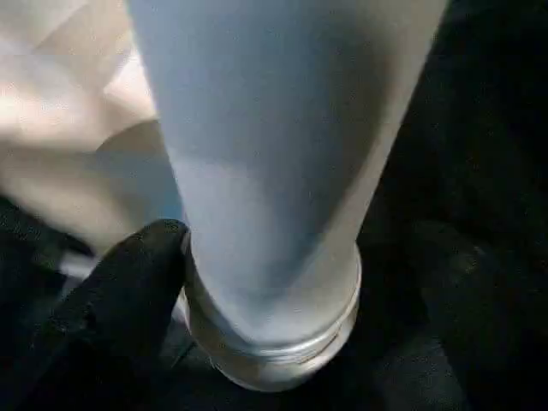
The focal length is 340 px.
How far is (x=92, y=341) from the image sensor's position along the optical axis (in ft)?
0.200

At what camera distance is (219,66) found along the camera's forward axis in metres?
0.044

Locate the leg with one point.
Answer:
[274,171]
